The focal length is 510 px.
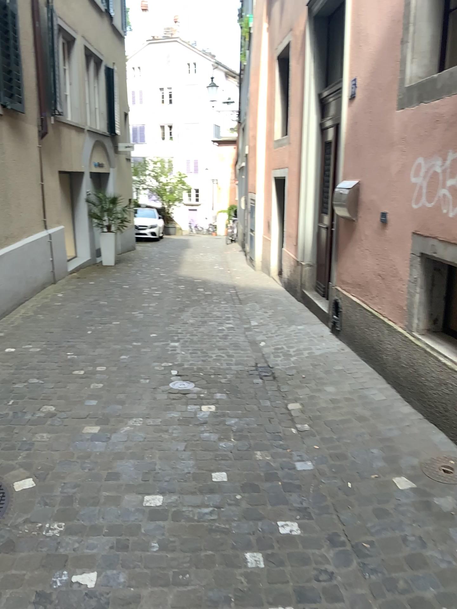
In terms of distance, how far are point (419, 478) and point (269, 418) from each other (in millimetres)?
1017

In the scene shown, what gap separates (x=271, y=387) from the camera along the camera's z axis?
3.78 m

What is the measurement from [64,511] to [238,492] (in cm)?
81

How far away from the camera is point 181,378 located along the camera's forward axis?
3936 mm

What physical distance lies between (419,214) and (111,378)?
2.49m

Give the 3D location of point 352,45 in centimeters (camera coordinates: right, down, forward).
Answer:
(113, -229, 461)

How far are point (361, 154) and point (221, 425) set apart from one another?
2.66m

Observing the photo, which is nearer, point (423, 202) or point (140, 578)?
point (140, 578)

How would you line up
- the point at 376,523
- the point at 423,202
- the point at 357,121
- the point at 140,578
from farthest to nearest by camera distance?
1. the point at 357,121
2. the point at 423,202
3. the point at 376,523
4. the point at 140,578

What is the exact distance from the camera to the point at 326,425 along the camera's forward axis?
315cm

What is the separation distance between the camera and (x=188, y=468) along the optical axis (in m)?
2.66

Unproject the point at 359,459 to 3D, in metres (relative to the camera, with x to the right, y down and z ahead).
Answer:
(0.71, 0.87, 2.75)

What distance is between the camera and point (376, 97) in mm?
4016

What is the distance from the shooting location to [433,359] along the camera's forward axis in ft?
10.2

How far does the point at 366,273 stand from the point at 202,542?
2.79 m

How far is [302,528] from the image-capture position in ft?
7.29

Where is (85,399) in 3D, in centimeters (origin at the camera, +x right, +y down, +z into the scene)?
(-97, 70, 347)

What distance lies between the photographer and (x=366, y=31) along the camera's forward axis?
4242mm

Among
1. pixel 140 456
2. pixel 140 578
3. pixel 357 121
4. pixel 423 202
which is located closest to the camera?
pixel 140 578

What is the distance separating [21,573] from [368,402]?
2.35 m

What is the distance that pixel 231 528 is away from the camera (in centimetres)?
221

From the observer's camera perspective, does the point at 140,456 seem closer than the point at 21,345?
Yes

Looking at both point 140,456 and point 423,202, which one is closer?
point 140,456
